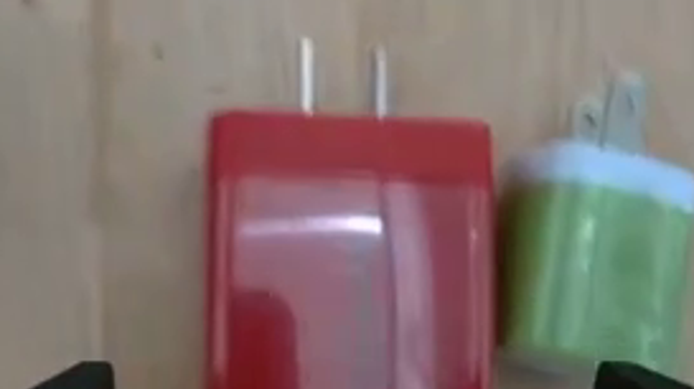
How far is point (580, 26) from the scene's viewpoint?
0.171 m

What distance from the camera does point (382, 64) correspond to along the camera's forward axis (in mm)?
161

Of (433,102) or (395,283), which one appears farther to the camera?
(433,102)

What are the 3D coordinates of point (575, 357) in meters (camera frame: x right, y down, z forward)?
(0.036, 0.026, 0.132)

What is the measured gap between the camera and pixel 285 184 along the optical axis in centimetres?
12.2

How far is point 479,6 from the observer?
0.168 metres

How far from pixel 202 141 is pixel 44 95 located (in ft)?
0.097

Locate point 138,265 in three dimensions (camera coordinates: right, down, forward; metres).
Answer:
(-0.037, 0.013, 0.143)

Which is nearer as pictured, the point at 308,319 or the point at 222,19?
the point at 308,319

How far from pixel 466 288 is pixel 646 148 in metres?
0.064

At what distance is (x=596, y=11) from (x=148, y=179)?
95mm

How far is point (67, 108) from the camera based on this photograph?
0.147 metres

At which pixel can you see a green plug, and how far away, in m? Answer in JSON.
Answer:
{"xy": [598, 263], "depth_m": 0.130}

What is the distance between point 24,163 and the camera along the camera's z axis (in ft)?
0.468

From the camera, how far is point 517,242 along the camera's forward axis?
0.444 feet

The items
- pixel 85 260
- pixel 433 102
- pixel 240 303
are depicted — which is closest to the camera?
pixel 240 303

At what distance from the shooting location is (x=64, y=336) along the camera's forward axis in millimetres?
137

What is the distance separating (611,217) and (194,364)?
72 mm

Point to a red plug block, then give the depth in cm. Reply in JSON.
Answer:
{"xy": [347, 291], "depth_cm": 12.0}
